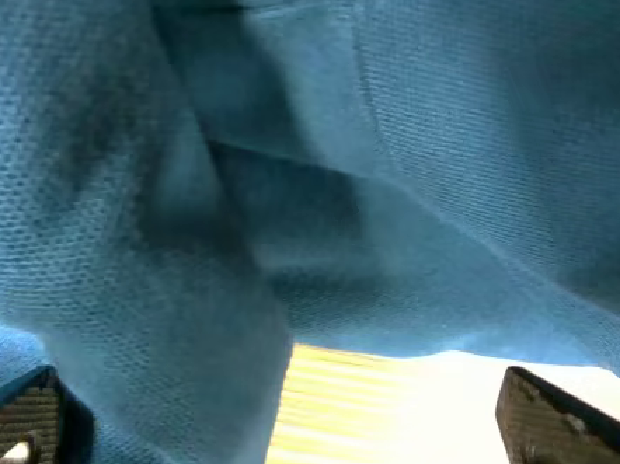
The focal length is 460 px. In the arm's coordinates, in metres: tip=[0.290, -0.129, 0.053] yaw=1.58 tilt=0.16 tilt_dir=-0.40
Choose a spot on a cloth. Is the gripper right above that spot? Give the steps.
Cloth: pixel (275, 203)
Spot straight below the gripper: (293, 245)
Error right in the picture ~ -0.006 m
Error up in the picture ~ 0.013 m
Picture right, in the arm's axes = (cos(yaw), sin(yaw)) = (cos(1.58), sin(1.58)) = (-0.009, 1.000)
Picture up, in the arm's axes = (-sin(yaw), cos(yaw)) = (-1.000, -0.009)
Move = error right * picture right + error up * picture up = -0.006 * (-0.009, 1.000) + 0.013 * (-1.000, -0.009) = (-0.013, -0.006) m
New position = tip + move = (0.290, -0.129) + (-0.013, -0.006) = (0.277, -0.135) m
Length of the move = sqrt((-0.013)**2 + (-0.006)**2) = 0.014 m
Lined up (within 0.02 m)? 0.014 < 0.02, so yes
